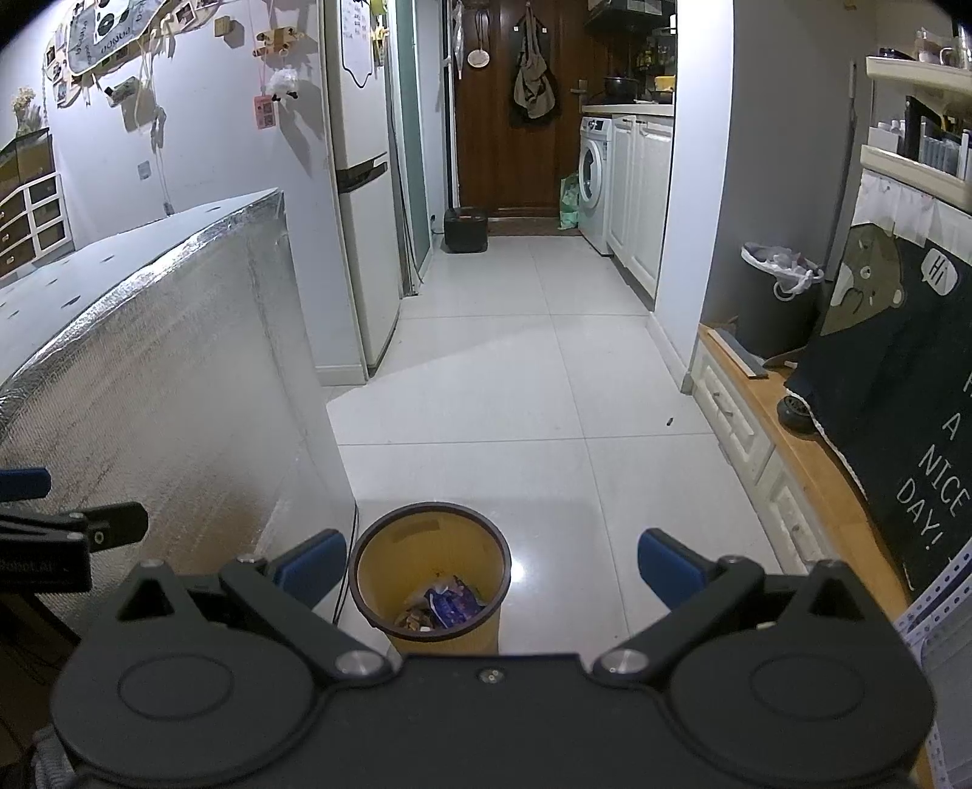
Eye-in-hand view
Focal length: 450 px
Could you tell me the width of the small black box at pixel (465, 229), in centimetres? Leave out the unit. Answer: 25.8
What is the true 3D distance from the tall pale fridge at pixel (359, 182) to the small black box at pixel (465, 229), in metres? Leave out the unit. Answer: 1.367
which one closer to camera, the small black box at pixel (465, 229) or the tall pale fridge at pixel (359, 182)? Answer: tall pale fridge
